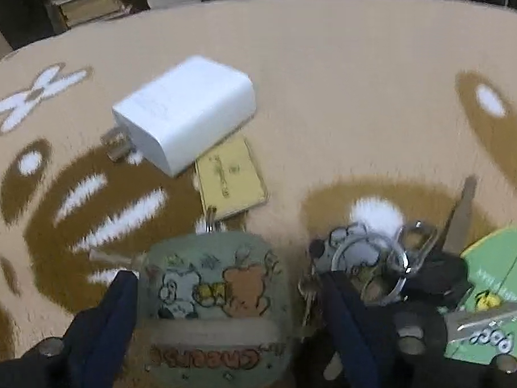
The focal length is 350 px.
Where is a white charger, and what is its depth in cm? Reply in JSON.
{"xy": [187, 114], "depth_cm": 16.7}
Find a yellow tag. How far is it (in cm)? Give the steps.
Pixel: (232, 176)
Edges: (199, 191), (255, 166)
Size in pixels = √((255 − 199)² + (191 − 166)²) = 61 px
Actual size ≈ 3.0 cm
Distance = focal length × actual size ÷ size in pixels = 350 × 3.0 ÷ 61 = 17.2 cm
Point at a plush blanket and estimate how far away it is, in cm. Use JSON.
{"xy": [373, 82], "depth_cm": 19.9}
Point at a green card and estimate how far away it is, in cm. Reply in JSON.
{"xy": [492, 298], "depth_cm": 10.6}
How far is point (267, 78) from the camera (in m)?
0.217
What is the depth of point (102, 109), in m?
0.221
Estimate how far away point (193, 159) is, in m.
0.179
